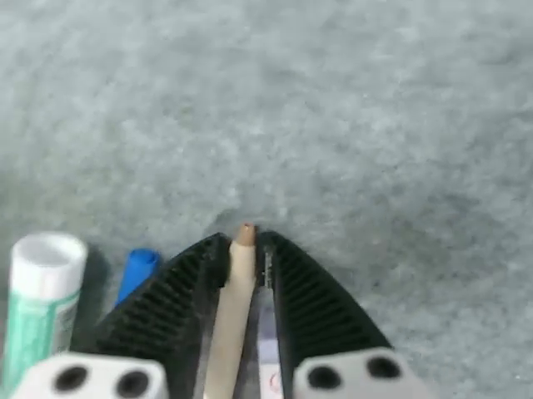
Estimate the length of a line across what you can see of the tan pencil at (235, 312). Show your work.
Actual size: about 1.0 cm
Opposite edges: (216, 309), (248, 315)
Apparent size = sqrt((248 - 216)^2 + (315 - 309)^2) = 33 px
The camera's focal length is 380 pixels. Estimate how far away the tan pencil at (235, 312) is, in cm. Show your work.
Distance = focal length * actual size / apparent size = 380 * 1.0 / 33 = 11.5 cm
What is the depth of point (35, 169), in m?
0.116
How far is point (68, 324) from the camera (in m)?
0.121
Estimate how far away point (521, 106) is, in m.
0.102
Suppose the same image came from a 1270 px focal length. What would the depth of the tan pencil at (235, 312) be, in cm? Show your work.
Distance = focal length * actual size / apparent size = 1270 * 1.0 / 33 = 38.5 cm
